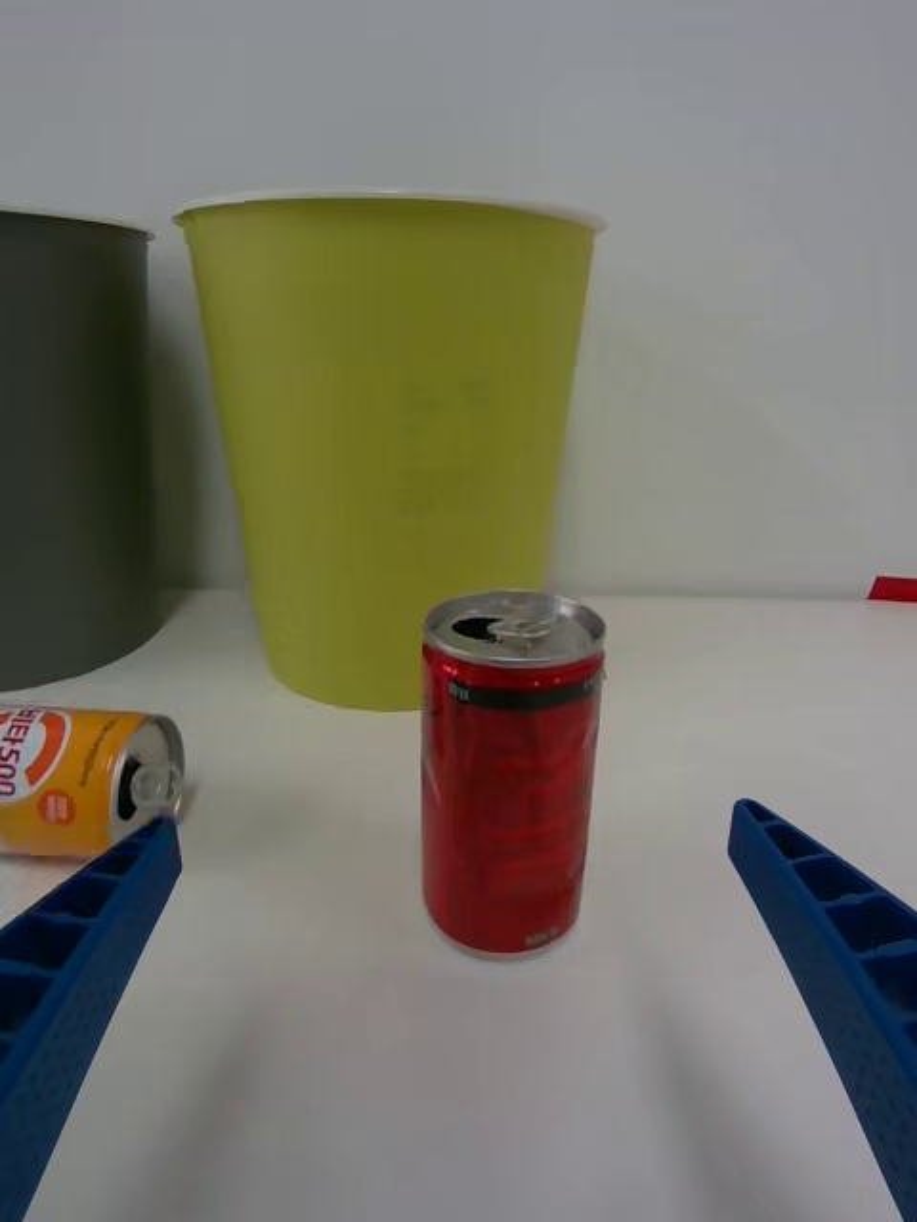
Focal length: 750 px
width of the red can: 0.05 m
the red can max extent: 0.11 m
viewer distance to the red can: 0.20 m
